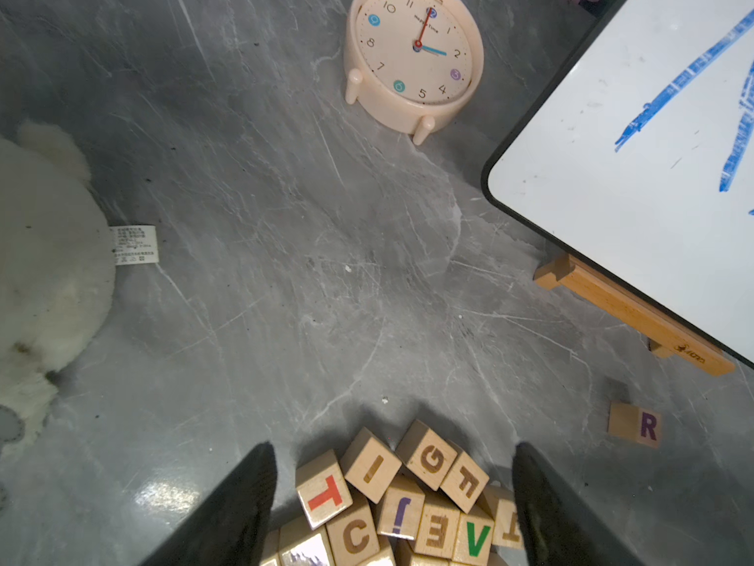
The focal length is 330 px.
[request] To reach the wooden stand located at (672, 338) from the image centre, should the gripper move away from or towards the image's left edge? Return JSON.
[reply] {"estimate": "away from"}
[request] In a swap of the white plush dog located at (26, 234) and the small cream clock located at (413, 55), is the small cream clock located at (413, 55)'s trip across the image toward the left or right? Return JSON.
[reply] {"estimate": "left"}
